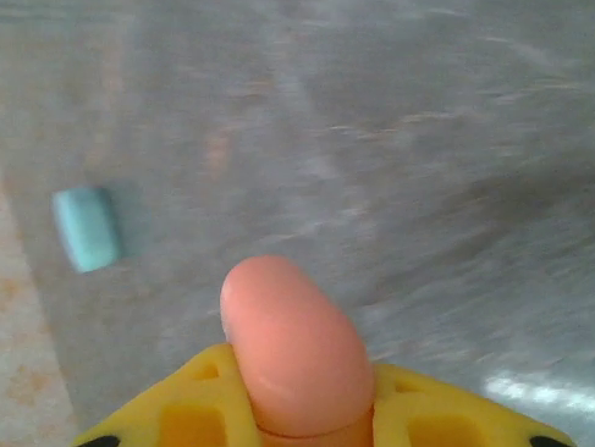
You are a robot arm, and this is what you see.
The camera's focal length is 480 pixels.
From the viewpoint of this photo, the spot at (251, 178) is 0.198 meters away.
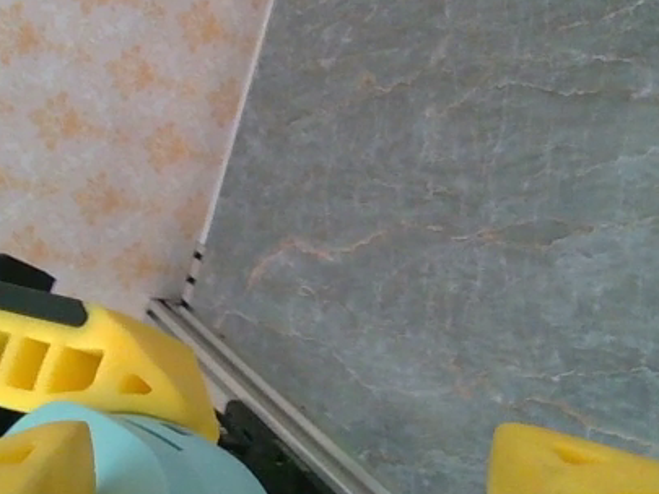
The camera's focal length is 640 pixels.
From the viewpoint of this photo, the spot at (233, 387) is 0.594 meters away.
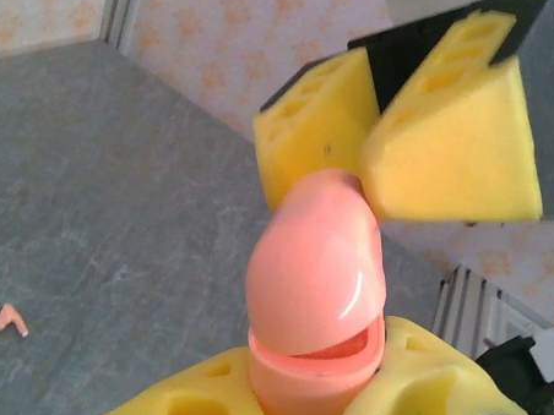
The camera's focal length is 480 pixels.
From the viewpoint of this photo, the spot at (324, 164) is 0.129 meters away.
